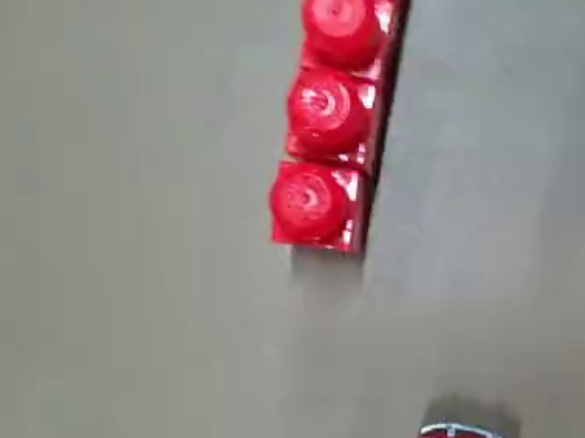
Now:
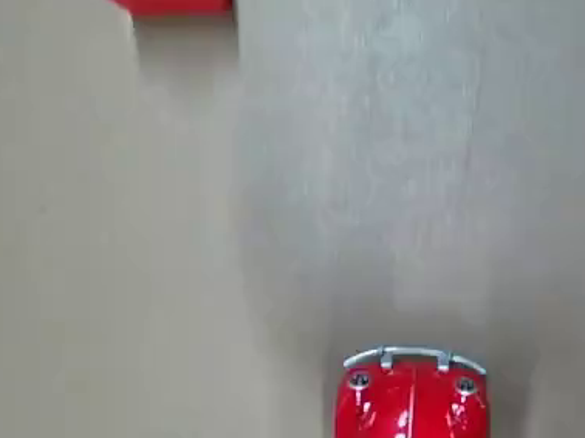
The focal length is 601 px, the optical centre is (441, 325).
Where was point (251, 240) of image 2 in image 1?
[349, 412]
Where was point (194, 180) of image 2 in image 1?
[316, 365]
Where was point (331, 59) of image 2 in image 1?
[426, 300]
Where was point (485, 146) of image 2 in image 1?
[520, 375]
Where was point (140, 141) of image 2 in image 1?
[282, 333]
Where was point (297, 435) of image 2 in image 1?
out of view
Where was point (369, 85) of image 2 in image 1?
[448, 322]
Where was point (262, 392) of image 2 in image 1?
out of view
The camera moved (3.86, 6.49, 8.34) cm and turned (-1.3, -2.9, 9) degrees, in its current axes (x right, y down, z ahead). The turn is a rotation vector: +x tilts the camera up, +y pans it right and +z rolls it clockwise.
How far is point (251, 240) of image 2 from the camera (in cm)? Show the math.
Match in image 1: (349, 412)
Lens distortion: small
Without the rotation = (349, 412) rotated by (1.3, 2.9, -9) degrees = (394, 409)
Disparity in y = 409 - 240 = 169 px
Pixels from centre = 409 - 325 = 84 px
Depth = (focal length × move down - pixels from centre × move ahead) / disparity = (601 × 6.49 - 84 × 8.34) / 169 = (3900.49 - 700.56) / 169 = 3199.93 / 169 = 18.9 cm
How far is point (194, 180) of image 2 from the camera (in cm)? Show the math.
Match in image 1: (316, 365)
Lens distortion: small
Without the rotation = (316, 365) rotated by (1.3, 2.9, -9) degrees = (354, 368)
Disparity in y = 368 - 180 = 188 px
Pixels from centre = 368 - 325 = 43 px
Depth = (focal length × move down - pixels from centre × move ahead) / disparity = (601 × 6.49 - 43 × 8.34) / 188 = (3900.49 - 358.62) / 188 = 3541.87 / 188 = 18.8 cm
